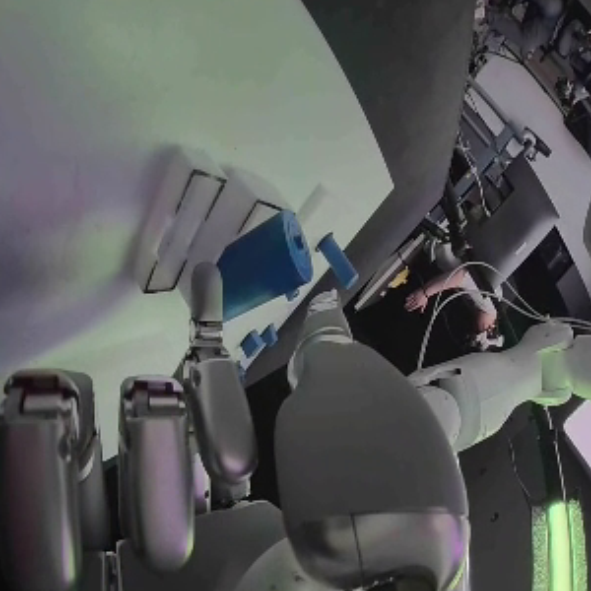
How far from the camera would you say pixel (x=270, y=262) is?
It's 0.118 m away.
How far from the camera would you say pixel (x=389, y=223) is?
It's 0.431 m away.
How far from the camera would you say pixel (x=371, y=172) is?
It's 0.233 m away.
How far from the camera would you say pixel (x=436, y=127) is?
It's 0.273 m away.
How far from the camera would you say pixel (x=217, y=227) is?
It's 0.115 m away.
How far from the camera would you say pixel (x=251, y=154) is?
It's 0.120 m away.
